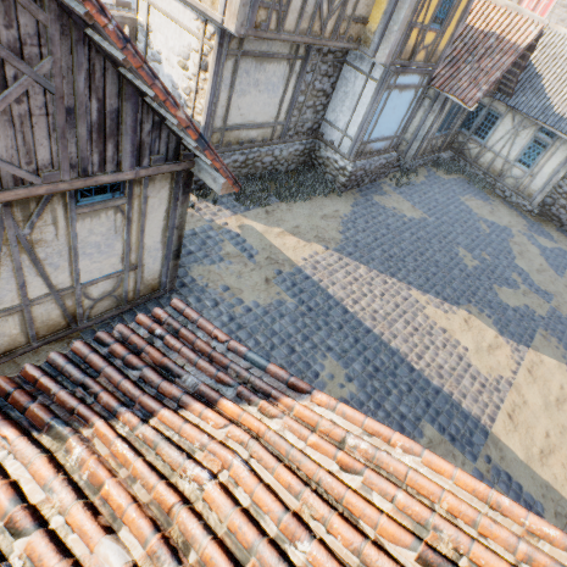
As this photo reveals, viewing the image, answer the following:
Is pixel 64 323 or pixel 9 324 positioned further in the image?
pixel 64 323

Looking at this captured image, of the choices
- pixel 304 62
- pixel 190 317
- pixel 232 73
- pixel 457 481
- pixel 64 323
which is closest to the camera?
pixel 457 481

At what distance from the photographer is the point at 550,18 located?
3977 cm

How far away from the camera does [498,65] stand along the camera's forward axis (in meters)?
14.0

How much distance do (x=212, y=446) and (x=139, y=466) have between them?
0.43 metres

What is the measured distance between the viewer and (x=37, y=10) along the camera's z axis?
348 centimetres

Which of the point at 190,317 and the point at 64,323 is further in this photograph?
the point at 64,323

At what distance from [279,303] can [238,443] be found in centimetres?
629

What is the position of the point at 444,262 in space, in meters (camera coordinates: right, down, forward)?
(5.23, -0.66, 12.30)

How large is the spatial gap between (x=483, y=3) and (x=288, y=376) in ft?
58.0

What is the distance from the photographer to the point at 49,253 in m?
5.48

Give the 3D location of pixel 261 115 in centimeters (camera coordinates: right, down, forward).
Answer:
(-56, -458, 1091)

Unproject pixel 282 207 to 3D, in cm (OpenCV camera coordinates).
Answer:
(1, -221, 1162)

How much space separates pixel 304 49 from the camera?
10438mm

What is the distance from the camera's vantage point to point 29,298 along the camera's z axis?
5739 mm

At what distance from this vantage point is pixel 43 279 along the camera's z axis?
5.69 m

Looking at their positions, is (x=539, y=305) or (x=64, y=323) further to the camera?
(x=539, y=305)

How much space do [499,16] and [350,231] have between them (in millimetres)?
10358

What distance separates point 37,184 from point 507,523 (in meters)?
5.19

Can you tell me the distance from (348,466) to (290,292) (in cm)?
684

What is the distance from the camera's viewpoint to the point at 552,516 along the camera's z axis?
689cm

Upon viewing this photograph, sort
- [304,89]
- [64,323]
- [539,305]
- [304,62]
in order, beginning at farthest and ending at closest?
1. [539,305]
2. [304,89]
3. [304,62]
4. [64,323]

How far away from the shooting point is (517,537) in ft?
6.56
